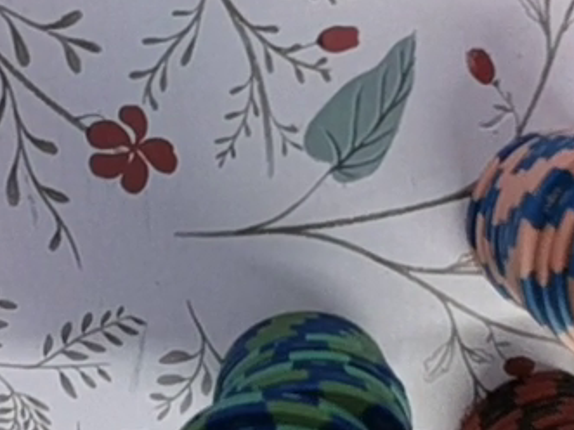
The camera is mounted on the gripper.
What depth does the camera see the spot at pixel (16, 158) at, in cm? 12.1 cm
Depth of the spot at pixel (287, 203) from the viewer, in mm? 123 mm
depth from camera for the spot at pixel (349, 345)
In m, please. 0.114 m
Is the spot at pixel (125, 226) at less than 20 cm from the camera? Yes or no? Yes
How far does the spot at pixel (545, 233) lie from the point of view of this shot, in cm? 9.2 cm
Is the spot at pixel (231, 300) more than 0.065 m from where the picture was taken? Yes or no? Yes
